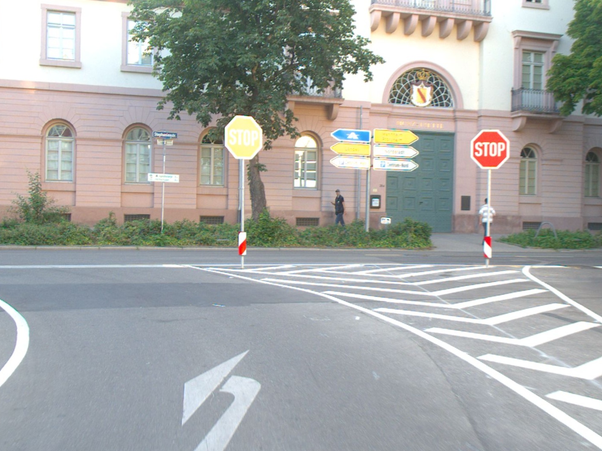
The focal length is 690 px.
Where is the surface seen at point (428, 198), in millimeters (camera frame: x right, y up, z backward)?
(5932, 1174, -31933)

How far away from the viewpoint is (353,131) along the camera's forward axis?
2494cm

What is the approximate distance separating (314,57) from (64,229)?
9855 mm

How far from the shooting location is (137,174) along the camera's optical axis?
95.5 ft

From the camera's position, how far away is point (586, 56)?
27.6 meters

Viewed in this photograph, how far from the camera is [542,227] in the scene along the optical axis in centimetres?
2758

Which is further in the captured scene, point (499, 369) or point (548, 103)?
point (548, 103)

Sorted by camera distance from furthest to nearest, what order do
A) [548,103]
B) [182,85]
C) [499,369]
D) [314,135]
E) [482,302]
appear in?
1. [548,103]
2. [314,135]
3. [182,85]
4. [482,302]
5. [499,369]

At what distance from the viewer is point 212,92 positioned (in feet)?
83.1

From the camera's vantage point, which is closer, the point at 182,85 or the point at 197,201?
the point at 182,85

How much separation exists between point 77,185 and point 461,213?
1697cm

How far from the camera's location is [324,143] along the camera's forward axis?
30.0 m

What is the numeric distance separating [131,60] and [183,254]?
13.2 m

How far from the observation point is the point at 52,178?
2828cm

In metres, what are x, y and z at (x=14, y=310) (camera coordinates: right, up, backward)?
(-3.78, -1.07, -9.29)

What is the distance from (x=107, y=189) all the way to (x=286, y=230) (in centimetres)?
876

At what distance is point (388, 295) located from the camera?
36.9 ft

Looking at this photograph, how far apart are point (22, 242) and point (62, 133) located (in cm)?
1194

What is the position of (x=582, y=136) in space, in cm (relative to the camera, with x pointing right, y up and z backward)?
(1361, 410, -3297)

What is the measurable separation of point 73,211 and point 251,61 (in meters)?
10.6

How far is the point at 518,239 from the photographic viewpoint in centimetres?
2773

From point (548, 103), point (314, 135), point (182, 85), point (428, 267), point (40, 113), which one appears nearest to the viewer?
point (428, 267)

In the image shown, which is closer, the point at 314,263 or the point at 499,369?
the point at 499,369
